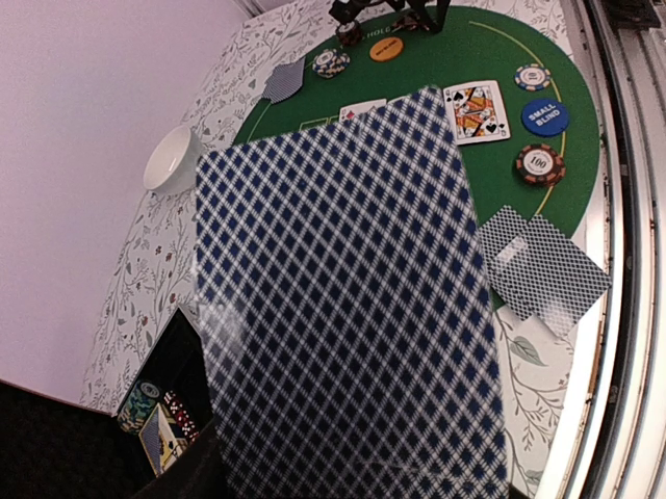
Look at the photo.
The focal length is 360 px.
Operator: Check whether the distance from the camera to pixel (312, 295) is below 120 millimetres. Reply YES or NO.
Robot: YES.
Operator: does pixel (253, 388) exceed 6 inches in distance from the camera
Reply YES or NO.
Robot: NO.
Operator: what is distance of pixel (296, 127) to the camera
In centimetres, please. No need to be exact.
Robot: 46 centimetres.
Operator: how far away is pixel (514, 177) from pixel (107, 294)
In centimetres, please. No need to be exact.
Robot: 67 centimetres.
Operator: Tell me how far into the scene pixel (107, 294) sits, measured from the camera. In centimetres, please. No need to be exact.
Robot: 58 centimetres.
